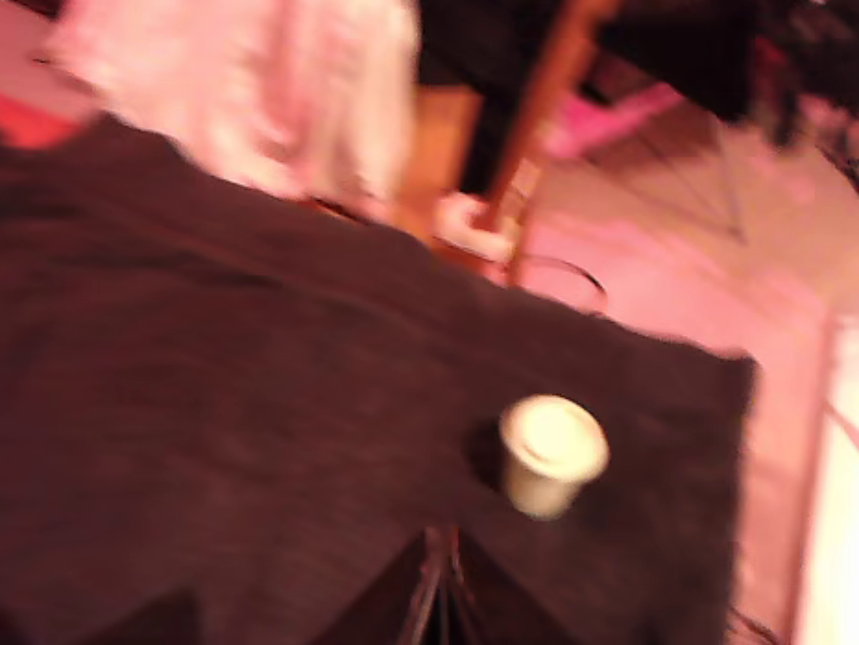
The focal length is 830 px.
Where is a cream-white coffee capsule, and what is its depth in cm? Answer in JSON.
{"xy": [549, 455], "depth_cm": 31.0}
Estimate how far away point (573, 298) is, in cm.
160.6
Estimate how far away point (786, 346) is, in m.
1.572
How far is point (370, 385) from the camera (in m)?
0.373
